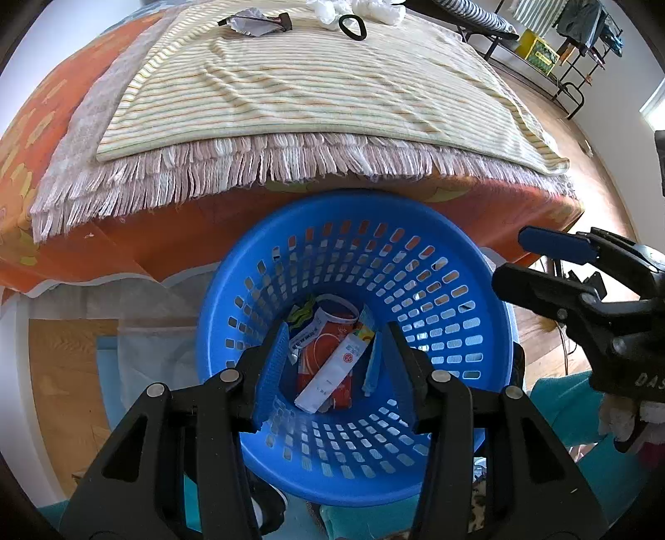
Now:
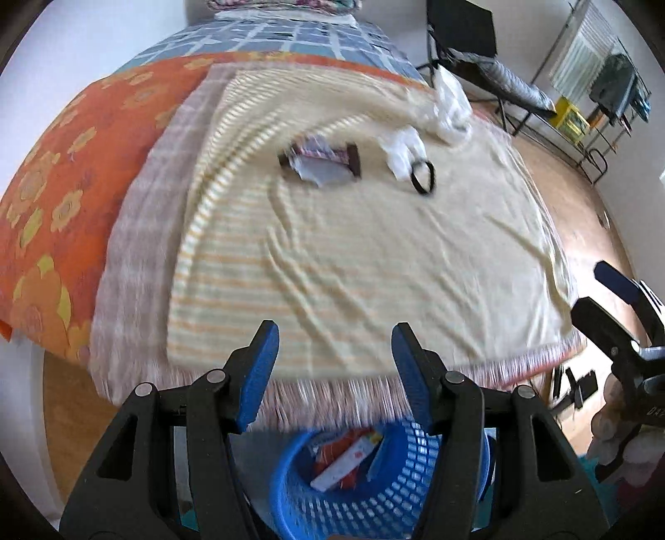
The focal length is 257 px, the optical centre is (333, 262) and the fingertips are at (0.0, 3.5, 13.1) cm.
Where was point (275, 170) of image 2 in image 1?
[216, 35]
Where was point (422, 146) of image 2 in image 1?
[349, 7]
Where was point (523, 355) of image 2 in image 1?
[504, 161]
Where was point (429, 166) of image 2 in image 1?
[357, 20]
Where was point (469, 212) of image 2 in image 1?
[407, 53]
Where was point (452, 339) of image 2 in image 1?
[401, 115]
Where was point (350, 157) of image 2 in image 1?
[282, 19]
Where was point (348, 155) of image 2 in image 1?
[279, 18]
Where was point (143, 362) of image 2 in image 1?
[76, 174]
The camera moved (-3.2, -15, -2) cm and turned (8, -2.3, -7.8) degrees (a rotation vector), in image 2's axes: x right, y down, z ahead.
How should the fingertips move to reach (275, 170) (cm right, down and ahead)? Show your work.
In image 1: (216, 35)
Lens distortion: too large to triangulate
Estimated depth: about 23.7 cm
Right of the camera: about -5.7 cm
Down from the camera: about -9.1 cm
From the fingertips = (right, down, depth) - fingertips = (-5.7, -9.1, 23.7) - (0.0, 3.5, 13.1) = (-5.7, -12.6, 10.6) cm
Between the fingers? no
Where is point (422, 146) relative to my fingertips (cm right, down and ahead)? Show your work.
In image 1: (349, 7)
Lens distortion: too large to triangulate
Estimated depth: about 25.3 cm
Right of the camera: about 9.9 cm
Down from the camera: about -12.9 cm
From the fingertips = (right, down, depth) - fingertips = (9.9, -12.9, 25.3) - (0.0, 3.5, 13.1) = (9.9, -16.4, 12.2) cm
Between the fingers? no
